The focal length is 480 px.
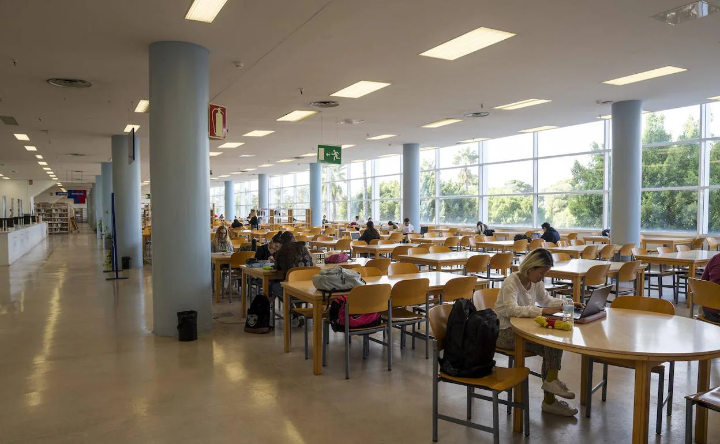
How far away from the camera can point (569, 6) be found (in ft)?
16.0

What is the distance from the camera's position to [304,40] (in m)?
5.73

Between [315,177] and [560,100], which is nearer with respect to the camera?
[560,100]

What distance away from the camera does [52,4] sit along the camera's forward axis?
4.64m

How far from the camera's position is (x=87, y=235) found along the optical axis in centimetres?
2564

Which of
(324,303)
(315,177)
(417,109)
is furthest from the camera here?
(315,177)

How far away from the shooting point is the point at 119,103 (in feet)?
29.5

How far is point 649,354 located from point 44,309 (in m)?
7.73

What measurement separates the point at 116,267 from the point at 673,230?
12553mm

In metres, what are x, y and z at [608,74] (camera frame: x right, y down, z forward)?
(3.85, -2.28, 7.47)

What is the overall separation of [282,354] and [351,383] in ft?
3.49

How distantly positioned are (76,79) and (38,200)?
117ft

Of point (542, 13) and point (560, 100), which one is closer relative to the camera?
point (542, 13)

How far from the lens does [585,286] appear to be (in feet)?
21.4

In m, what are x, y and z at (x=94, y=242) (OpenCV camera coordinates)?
(-11.17, 0.86, 20.33)

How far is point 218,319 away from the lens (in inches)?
256

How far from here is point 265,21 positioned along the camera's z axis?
5.12 meters

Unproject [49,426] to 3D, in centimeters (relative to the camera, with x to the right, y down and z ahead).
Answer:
(-215, 142, 336)

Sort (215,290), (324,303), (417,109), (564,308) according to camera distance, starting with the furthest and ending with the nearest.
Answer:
(417,109)
(215,290)
(324,303)
(564,308)

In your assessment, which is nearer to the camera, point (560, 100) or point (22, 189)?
point (560, 100)

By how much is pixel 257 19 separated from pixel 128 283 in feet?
21.6

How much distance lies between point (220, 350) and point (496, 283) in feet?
18.6

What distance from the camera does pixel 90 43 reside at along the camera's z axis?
574cm
